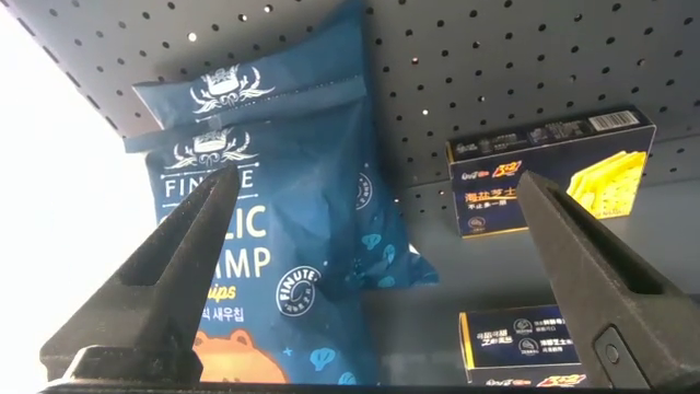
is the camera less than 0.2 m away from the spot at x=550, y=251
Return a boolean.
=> True
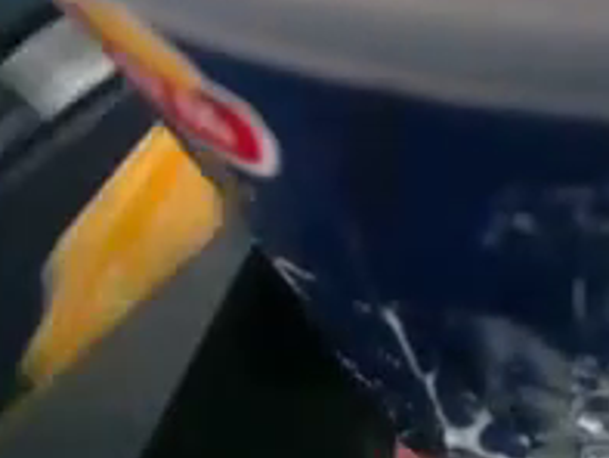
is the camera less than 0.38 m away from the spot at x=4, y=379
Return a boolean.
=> True
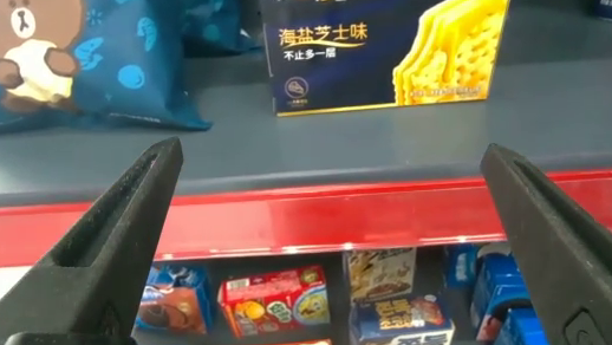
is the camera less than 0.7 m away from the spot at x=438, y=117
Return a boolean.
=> True
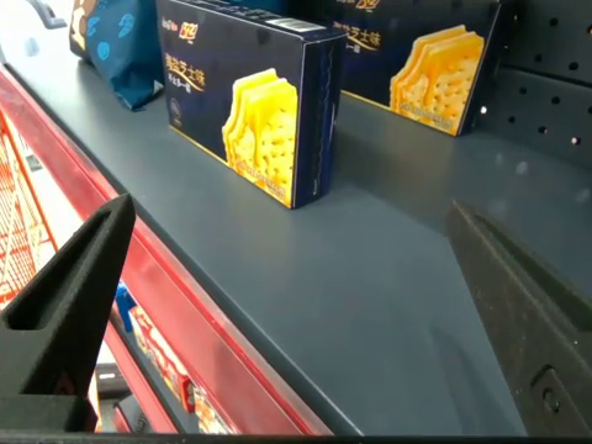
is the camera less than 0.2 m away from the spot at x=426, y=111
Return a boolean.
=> False
